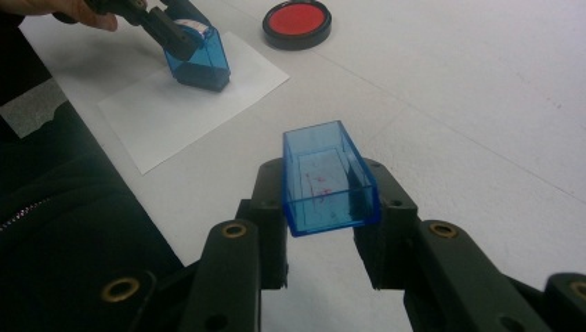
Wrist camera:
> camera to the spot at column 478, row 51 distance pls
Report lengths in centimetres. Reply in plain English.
The camera is separated from the spot at column 478, row 51 by 26.4 centimetres.
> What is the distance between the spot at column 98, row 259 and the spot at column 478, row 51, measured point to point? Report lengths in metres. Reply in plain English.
Measured in 3D, the distance from the spot at column 98, row 259 to the spot at column 478, row 51 is 0.334 metres.
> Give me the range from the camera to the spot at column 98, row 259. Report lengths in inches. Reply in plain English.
Measured from the camera, the spot at column 98, row 259 is 7.2 inches away.
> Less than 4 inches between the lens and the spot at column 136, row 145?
no
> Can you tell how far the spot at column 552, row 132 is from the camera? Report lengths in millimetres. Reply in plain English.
Relative to the camera, the spot at column 552, row 132 sits at a depth of 211 millimetres.
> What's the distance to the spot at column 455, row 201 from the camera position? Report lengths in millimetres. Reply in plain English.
From the lens, the spot at column 455, row 201 is about 189 millimetres away.
